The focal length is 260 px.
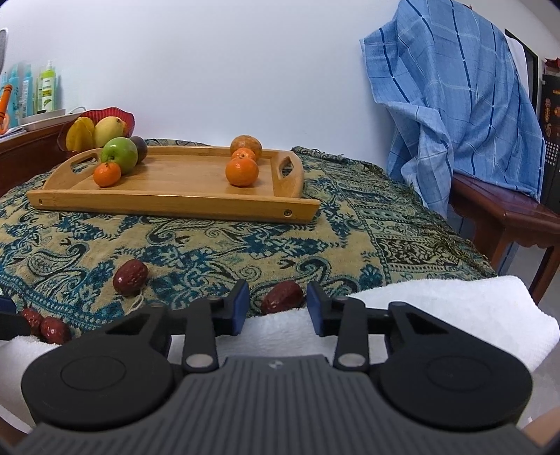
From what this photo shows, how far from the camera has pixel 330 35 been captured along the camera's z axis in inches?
23.91

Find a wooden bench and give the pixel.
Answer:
[507, 210]

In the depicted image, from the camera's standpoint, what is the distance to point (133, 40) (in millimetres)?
576

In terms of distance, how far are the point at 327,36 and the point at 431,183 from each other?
0.507 meters

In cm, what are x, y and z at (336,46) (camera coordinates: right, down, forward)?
(17.3, -51.8, 62.3)

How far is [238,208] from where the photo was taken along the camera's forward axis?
0.831 feet

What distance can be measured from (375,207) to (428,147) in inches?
12.19

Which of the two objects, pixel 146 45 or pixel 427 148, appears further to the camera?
pixel 146 45

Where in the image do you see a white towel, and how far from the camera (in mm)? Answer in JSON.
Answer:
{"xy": [437, 301], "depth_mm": 162}

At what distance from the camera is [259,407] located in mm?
41

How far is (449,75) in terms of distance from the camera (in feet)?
1.696

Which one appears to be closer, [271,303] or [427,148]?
[271,303]

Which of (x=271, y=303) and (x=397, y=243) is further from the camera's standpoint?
(x=397, y=243)

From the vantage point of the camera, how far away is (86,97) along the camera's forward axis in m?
0.641

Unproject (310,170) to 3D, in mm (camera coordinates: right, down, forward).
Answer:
(61, -96, 464)

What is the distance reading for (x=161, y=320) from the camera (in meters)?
0.079

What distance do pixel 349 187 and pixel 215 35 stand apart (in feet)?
1.971

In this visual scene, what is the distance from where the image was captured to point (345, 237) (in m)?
0.256

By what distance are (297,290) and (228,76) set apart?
696mm
